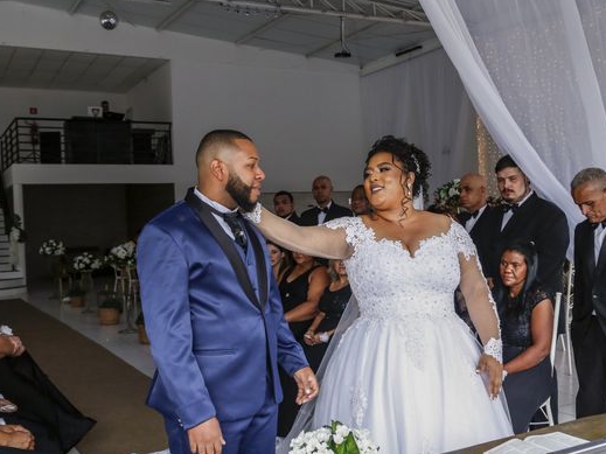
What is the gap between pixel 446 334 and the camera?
2790 mm

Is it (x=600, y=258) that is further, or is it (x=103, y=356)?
(x=103, y=356)

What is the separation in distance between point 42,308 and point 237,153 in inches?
440

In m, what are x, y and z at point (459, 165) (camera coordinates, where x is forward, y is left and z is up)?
(12.83, -2.81, 1.11)

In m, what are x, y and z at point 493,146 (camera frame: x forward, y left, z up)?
(12.14, -3.23, 1.37)

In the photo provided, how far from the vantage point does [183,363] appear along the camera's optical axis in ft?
7.01

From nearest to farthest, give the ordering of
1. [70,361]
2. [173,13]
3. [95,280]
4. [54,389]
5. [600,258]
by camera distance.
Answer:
[600,258] → [54,389] → [70,361] → [173,13] → [95,280]

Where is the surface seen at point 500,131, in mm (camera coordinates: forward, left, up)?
(3879, -1071, 520)

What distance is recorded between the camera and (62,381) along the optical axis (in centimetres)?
684

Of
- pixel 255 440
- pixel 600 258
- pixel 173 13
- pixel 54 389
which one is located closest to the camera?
pixel 255 440

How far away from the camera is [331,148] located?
16.5 metres

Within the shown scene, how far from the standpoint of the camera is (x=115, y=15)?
32.9ft

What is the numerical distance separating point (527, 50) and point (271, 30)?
11.1m

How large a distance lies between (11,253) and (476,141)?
10598 millimetres

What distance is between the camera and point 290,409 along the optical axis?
4.51 m

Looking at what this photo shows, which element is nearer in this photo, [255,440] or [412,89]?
[255,440]

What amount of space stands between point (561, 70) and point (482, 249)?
118cm

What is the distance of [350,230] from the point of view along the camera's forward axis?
2842 mm

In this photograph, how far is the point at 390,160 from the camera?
277 centimetres

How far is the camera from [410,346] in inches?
107

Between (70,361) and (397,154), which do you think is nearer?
(397,154)

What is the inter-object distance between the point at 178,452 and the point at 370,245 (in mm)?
1036

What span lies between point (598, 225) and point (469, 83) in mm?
992
